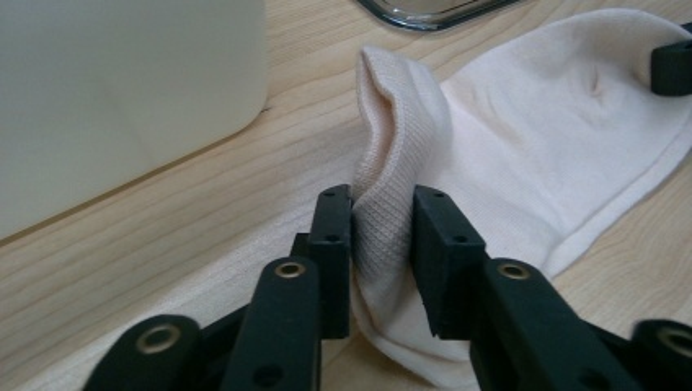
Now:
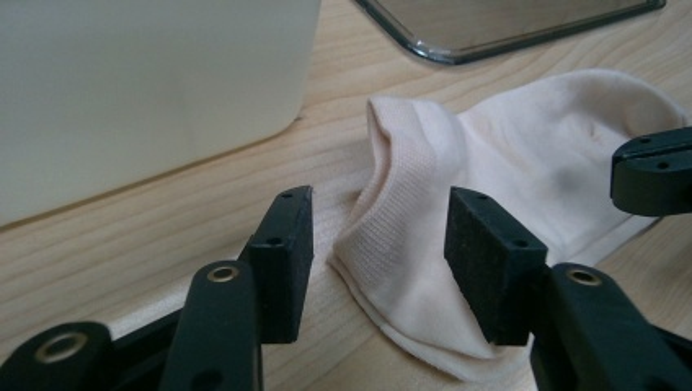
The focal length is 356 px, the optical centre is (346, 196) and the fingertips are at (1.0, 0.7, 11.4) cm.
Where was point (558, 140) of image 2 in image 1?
[554, 102]
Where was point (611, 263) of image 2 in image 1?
[614, 233]
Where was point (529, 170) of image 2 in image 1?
[520, 140]
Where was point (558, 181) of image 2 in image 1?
[553, 150]
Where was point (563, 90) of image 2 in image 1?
[566, 38]
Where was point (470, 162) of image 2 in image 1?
[454, 138]
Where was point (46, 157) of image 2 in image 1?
out of view
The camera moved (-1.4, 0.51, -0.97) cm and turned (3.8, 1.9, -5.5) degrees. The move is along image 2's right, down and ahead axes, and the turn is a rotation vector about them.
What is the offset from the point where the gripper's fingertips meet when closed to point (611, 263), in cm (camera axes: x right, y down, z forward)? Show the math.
Same point in image 1: (614, 233)
Lens distortion: small
With the camera's turn undone = (614, 233) rotated by (-3.8, -1.9, 5.5) degrees = (593, 281)
Shift in x = 593 - 611 = -18 px
Pixels from centre = 593 - 346 = 247 px
Depth = (focal length * move right - pixels from centre * move ahead) / shift = (356 * (-1.4) - 247 * (-0.97)) / (-18) = (-498.4 - (-239.59)) / (-18) = -258.81 / (-18) = 14.4 cm
Right of the camera ≈ 10.9 cm
Down from the camera ≈ 2.7 cm
From the fingertips = (right, down, depth) - fingertips = (10.9, 2.7, 14.4) - (1.0, 0.7, 11.4) = (9.9, 2.0, 3.0) cm
Between the fingers? no
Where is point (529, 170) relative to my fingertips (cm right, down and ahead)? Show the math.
Same point in image 1: (520, 140)
Lens distortion: small
With the camera's turn undone = (520, 140) rotated by (-3.8, -1.9, 5.5) degrees = (508, 181)
Shift in x = 508 - 529 = -21 px
Pixels from centre = 508 - 346 = 162 px
Depth = (focal length * move right - pixels from centre * move ahead) / shift = (356 * (-1.4) - 162 * (-0.97)) / (-21) = (-498.4 - (-157.14)) / (-21) = -341.26 / (-21) = 16.3 cm
Right of the camera = (x - centre x) * depth / focal length = (529 - 346) * 16.3 / 356 = 8.4 cm
Down from the camera = (y - centre y) * depth / focal length = (170 - 196) * 16.3 / 356 = -1.2 cm
From the fingertips = (right, down, depth) - fingertips = (8.4, -1.2, 16.3) - (1.0, 0.7, 11.4) = (7.4, -1.9, 4.9) cm
Between the fingers? no
